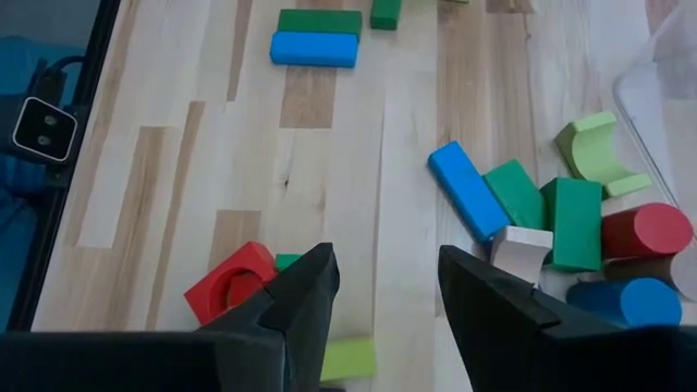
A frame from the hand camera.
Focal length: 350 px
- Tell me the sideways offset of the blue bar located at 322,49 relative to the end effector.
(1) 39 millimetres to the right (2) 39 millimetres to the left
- 2
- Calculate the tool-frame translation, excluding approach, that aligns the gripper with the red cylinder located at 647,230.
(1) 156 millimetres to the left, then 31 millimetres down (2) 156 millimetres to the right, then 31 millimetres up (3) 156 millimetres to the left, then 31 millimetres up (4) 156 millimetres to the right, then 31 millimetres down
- 4
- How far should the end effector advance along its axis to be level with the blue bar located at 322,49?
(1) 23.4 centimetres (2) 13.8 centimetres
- 1
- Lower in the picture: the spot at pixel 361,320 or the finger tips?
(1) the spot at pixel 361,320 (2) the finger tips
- 1
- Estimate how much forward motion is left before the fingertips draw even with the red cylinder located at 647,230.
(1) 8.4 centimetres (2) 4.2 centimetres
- 1
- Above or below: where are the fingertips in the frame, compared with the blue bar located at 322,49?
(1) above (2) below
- 2
